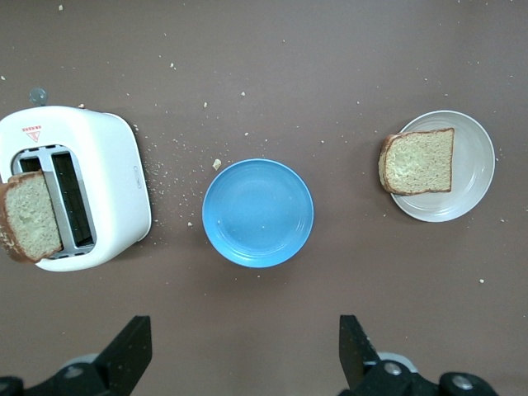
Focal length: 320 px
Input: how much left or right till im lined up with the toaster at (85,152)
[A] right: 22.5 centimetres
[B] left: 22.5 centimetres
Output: B
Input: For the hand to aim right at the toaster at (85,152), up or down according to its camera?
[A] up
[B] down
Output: A
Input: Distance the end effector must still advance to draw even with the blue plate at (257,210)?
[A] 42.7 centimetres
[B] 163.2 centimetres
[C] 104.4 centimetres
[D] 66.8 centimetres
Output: A
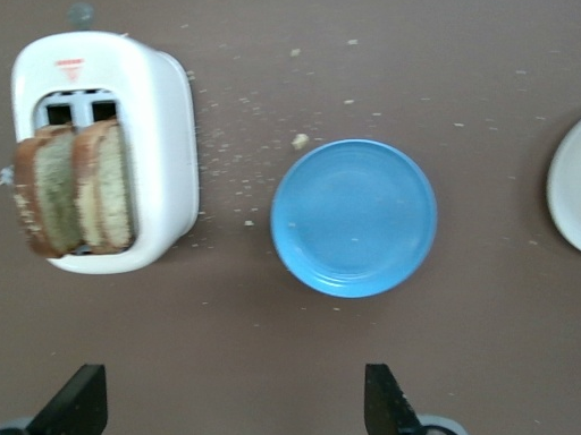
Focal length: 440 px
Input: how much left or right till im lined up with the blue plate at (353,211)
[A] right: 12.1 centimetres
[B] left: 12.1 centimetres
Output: A
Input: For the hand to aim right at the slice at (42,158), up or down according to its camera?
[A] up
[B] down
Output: A
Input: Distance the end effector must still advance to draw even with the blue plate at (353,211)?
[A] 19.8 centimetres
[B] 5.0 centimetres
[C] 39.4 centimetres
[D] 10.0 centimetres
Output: C
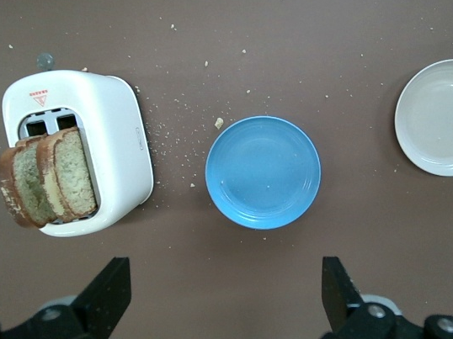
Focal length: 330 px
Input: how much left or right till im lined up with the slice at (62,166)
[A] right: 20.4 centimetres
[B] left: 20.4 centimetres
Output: B
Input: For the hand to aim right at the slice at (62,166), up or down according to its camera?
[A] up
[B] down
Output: A
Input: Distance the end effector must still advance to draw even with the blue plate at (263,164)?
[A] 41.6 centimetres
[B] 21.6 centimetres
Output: A
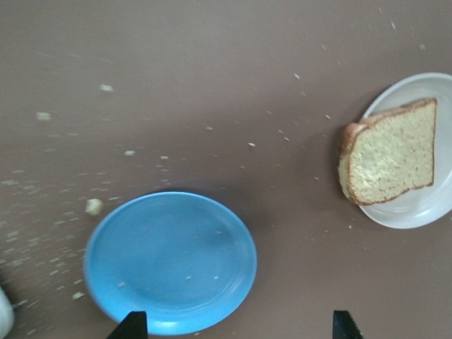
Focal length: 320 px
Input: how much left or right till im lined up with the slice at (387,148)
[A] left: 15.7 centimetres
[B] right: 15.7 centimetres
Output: B
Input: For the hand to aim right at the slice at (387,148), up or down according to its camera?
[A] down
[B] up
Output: B
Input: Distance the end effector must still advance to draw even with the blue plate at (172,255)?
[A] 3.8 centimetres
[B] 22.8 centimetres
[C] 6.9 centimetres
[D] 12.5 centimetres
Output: B
